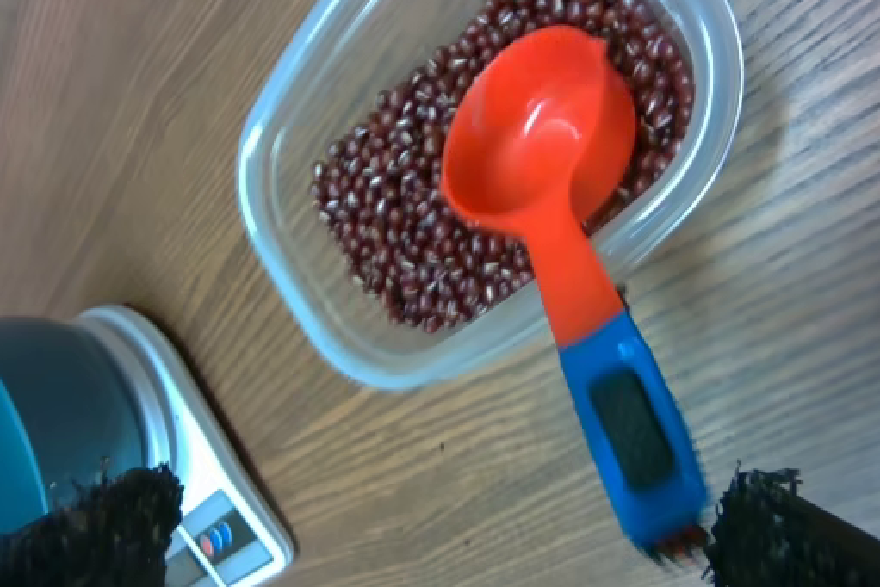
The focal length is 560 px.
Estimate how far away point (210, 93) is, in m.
0.316
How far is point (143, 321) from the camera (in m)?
0.370
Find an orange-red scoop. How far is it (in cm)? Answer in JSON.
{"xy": [539, 140], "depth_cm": 18.1}
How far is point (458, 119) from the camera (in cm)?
19.3
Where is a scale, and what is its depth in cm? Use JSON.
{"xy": [229, 549], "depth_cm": 36.0}
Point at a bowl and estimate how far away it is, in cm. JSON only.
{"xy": [372, 31], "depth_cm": 18.4}
